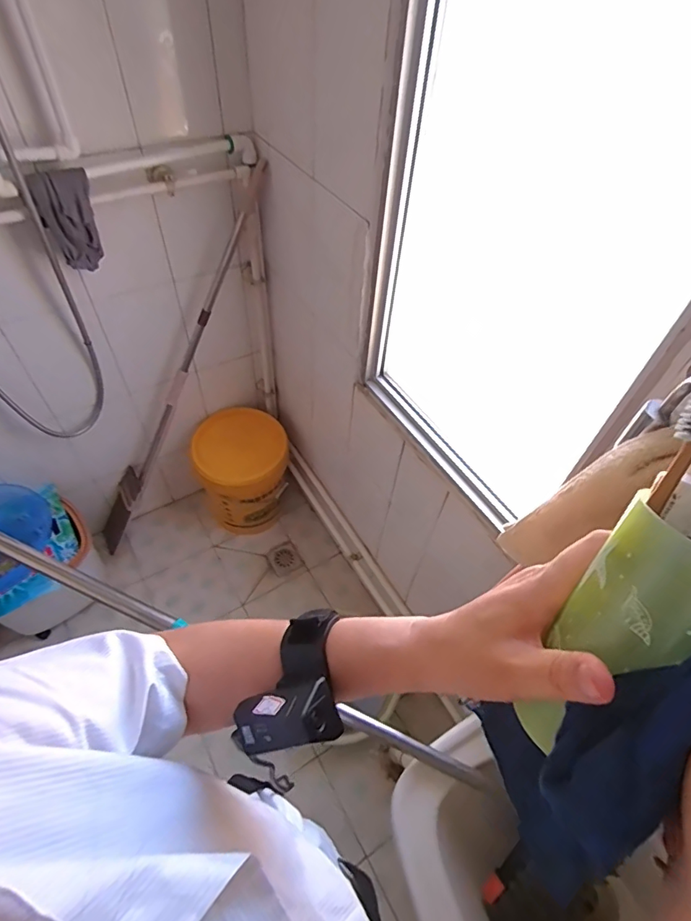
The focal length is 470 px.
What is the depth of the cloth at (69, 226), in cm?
87.9
